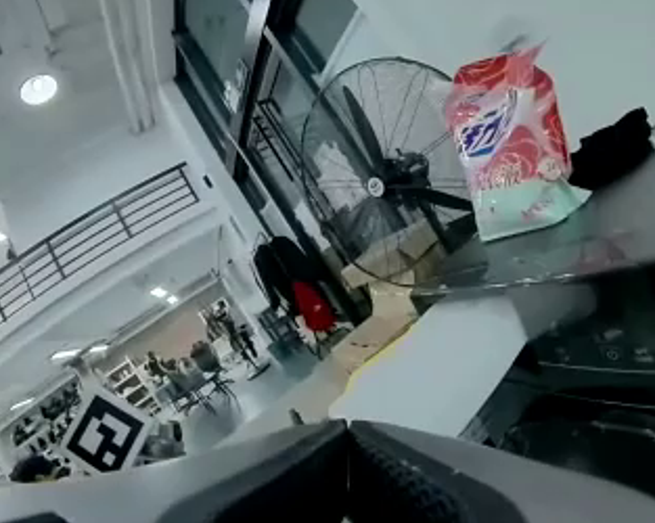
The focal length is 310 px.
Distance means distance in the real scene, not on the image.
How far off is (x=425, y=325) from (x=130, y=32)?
209.22 inches

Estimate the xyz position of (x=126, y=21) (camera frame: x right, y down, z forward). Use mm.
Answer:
(-2709, -3176, 3253)

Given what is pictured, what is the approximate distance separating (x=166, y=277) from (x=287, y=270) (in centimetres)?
283.7

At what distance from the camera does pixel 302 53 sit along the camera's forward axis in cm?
208.8

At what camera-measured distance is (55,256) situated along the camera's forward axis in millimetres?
4361

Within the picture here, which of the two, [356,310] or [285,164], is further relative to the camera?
[356,310]

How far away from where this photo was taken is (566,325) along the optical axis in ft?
0.746

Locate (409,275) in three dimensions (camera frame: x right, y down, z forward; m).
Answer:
(0.387, 0.064, 1.459)

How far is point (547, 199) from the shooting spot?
0.320 m

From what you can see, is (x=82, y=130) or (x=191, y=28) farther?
(x=82, y=130)

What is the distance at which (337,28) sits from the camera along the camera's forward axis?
1731 mm

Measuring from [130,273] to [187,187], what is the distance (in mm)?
1764

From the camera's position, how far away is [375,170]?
102.0 cm

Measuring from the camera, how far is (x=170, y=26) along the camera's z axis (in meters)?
3.551

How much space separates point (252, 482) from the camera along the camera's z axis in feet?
0.210

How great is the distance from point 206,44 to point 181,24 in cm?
78.6

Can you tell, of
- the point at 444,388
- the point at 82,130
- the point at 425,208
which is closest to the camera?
the point at 444,388

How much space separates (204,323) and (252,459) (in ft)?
18.405

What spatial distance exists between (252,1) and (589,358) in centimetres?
282.2

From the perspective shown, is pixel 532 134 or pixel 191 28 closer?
pixel 532 134

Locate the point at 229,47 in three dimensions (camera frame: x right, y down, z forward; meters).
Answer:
(-1.084, -2.308, 2.987)

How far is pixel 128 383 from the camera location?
4.568 metres

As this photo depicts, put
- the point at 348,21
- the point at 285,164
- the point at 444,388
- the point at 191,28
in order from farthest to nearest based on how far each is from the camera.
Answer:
the point at 191,28, the point at 285,164, the point at 348,21, the point at 444,388
